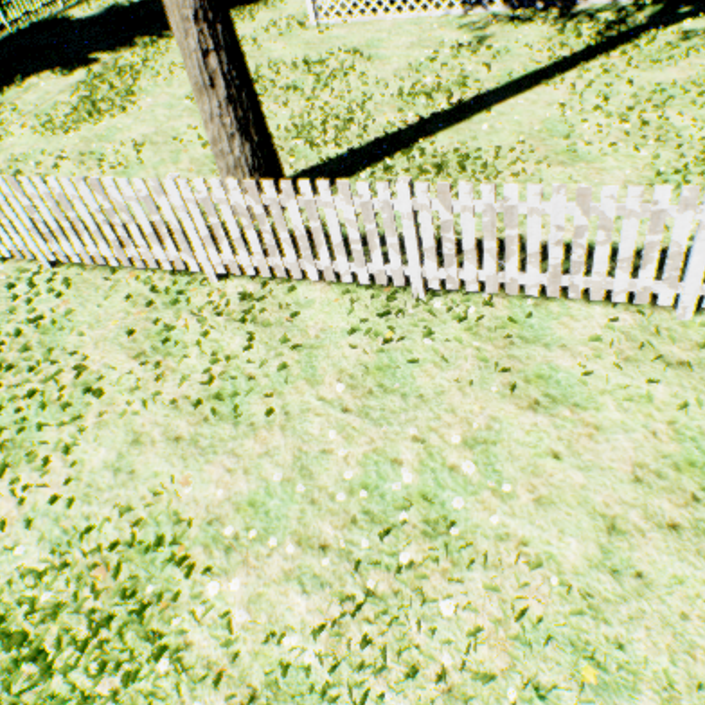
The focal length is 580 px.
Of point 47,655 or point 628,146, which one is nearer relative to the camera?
point 47,655

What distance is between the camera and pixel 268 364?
18.9 ft

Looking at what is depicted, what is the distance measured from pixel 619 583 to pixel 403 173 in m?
5.70

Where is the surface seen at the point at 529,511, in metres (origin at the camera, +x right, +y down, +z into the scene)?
(1.29, 1.13, 4.22)

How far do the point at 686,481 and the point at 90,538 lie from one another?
453 centimetres

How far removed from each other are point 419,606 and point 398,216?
462 centimetres

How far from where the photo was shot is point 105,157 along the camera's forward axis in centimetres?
995

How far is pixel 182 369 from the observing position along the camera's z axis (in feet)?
19.4

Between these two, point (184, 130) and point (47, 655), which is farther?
point (184, 130)

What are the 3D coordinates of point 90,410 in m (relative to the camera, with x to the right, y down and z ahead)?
(-2.50, 0.53, 5.77)

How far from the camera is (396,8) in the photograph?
1327cm

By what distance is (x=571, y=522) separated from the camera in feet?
13.5

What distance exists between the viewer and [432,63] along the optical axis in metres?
10.2

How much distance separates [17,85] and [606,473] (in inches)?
610

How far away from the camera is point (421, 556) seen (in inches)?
164

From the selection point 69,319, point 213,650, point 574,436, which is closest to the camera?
point 213,650

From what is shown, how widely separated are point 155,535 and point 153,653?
904 millimetres

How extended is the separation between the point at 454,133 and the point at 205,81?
12.3 ft

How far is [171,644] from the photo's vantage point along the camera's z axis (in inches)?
162

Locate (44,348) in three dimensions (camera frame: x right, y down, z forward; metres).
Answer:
(-3.39, -0.09, 6.58)

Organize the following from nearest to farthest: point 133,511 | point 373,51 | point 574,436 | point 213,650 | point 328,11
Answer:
point 213,650, point 574,436, point 133,511, point 373,51, point 328,11

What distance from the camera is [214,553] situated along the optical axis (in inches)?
178

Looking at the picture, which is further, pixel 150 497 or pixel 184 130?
pixel 184 130
